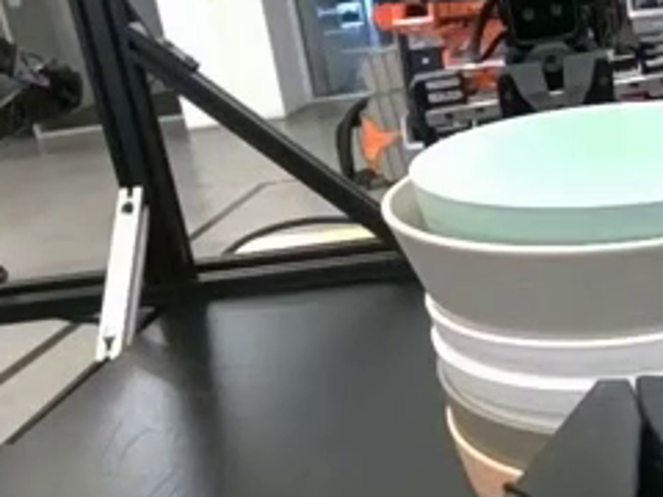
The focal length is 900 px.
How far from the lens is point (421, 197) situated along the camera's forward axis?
1.005 ft

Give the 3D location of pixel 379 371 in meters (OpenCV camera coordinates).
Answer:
(0.034, 0.081, 0.601)

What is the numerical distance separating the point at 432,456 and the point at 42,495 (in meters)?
0.22

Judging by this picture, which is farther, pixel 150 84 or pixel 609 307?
pixel 150 84

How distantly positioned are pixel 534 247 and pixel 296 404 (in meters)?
0.34

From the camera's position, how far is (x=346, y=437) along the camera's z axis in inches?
20.56

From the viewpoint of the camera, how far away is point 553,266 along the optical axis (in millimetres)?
268

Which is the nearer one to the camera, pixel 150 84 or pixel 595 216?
pixel 595 216

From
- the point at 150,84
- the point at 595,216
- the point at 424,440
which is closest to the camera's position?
the point at 595,216

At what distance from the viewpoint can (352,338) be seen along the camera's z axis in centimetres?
66.6

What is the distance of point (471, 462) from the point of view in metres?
0.34

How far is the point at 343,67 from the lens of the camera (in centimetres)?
553.0

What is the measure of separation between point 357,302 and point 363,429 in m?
0.22

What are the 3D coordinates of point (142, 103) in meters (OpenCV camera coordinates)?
(-0.147, -0.118, 0.786)

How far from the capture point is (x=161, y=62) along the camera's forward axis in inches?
30.29

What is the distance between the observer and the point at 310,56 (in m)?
5.60

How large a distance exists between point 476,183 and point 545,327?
6.1 cm

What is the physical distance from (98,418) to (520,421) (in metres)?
0.39

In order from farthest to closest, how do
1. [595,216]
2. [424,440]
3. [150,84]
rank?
[150,84] → [424,440] → [595,216]

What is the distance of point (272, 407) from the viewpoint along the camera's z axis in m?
0.59

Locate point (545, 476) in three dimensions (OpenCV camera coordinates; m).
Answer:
(0.018, 0.020, 0.075)

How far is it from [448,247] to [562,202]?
3.9 centimetres
